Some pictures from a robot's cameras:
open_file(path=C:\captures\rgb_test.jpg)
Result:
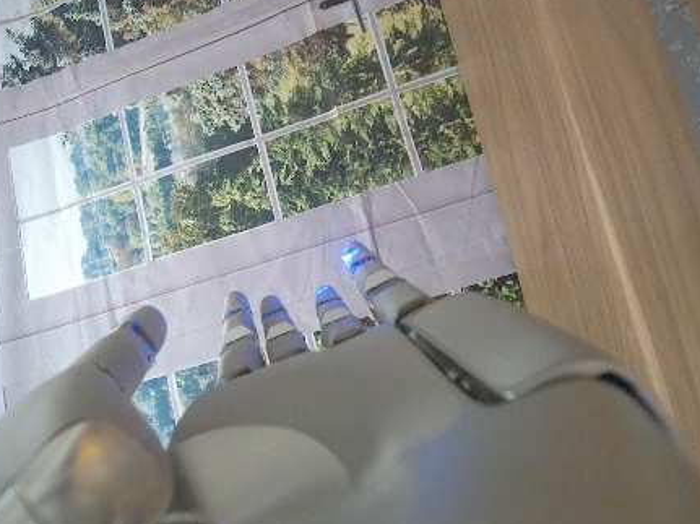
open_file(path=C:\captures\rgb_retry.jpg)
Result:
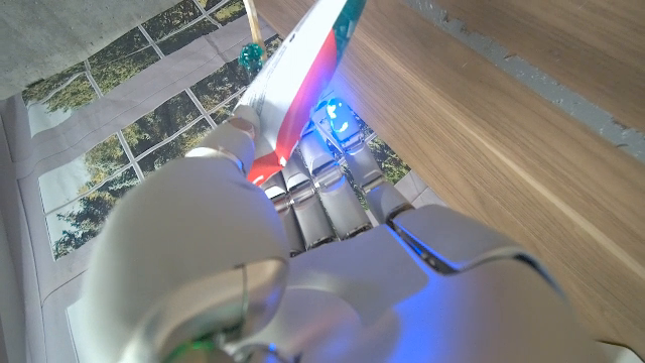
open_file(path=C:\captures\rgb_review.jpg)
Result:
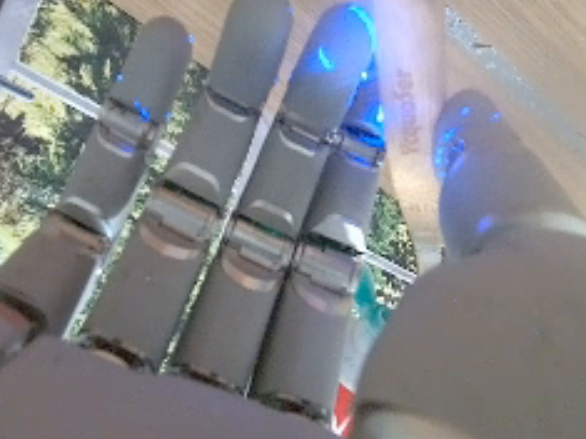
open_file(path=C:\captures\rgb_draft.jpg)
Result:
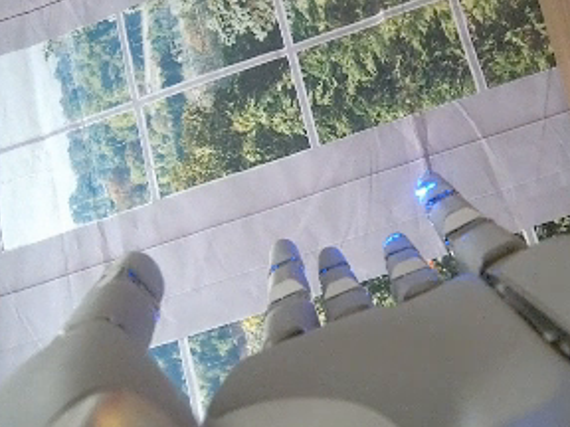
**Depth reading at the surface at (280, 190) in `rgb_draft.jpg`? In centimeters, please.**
51.0

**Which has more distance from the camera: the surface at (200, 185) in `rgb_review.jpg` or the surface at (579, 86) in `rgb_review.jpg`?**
surface at (579, 86) in `rgb_review.jpg`

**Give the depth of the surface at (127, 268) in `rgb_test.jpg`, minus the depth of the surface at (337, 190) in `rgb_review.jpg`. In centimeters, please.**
34.5

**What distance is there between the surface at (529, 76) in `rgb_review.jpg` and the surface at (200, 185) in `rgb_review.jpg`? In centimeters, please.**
32.6

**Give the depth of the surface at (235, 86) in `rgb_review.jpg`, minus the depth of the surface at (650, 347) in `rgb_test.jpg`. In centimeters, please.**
-20.7

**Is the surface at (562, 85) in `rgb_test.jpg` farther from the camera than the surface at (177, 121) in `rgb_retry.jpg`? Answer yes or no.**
no

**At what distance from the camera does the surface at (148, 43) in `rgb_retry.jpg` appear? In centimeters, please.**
71.9

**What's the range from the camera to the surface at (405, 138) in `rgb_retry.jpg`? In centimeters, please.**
46.3

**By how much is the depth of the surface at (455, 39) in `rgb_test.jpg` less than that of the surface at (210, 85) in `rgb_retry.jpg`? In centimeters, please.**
10.5

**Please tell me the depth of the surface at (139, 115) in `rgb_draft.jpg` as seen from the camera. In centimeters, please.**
56.2

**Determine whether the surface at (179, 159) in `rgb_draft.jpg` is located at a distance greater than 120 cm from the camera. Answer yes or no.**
no

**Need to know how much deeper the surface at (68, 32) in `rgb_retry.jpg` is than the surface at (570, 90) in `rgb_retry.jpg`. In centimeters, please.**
49.0

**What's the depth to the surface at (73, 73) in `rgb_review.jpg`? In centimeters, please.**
49.8

